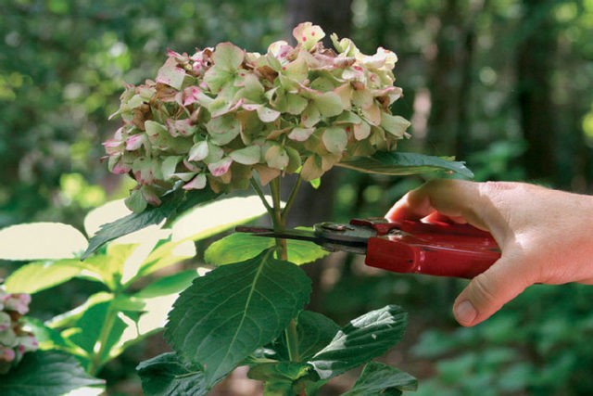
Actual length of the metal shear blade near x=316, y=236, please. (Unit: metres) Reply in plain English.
The estimated length of the metal shear blade near x=316, y=236 is 0.09 meters.

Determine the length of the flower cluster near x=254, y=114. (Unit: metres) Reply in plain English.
The maximum extent of the flower cluster near x=254, y=114 is roughly 0.17 meters.

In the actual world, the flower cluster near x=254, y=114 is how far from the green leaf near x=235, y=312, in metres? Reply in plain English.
Taking depth into account, the flower cluster near x=254, y=114 and the green leaf near x=235, y=312 are 0.12 meters apart.

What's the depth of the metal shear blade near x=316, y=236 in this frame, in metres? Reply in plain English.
Measured from the camera, the metal shear blade near x=316, y=236 is 0.72 meters away.

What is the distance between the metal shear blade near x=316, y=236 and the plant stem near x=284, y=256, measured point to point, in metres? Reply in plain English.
distance from the metal shear blade near x=316, y=236 to the plant stem near x=284, y=256 is roughly 0.03 meters

